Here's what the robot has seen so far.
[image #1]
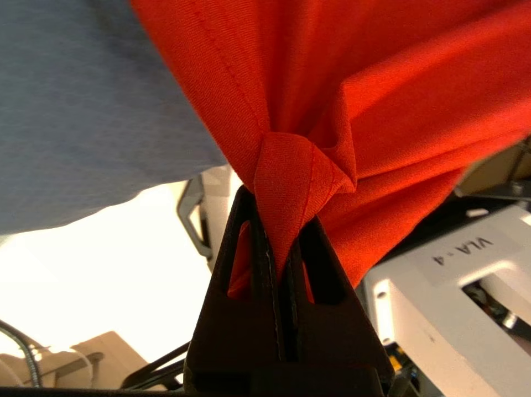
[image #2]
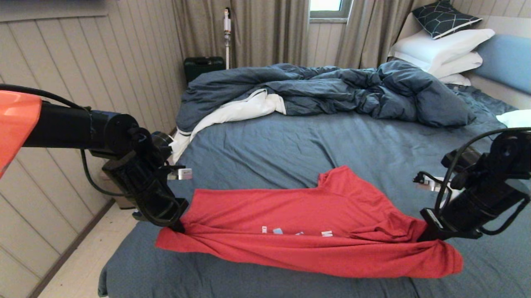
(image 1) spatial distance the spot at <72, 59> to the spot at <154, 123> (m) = 0.047
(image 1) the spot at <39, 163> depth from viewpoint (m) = 0.170
